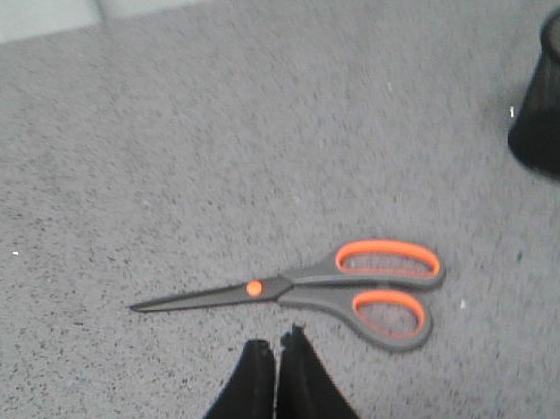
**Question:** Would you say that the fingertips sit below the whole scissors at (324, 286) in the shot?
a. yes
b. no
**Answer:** a.

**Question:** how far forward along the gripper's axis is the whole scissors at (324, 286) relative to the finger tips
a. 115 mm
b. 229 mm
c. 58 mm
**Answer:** b.

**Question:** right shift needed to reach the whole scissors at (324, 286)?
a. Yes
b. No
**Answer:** a.

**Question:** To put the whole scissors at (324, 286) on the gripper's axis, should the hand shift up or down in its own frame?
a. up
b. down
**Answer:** b.

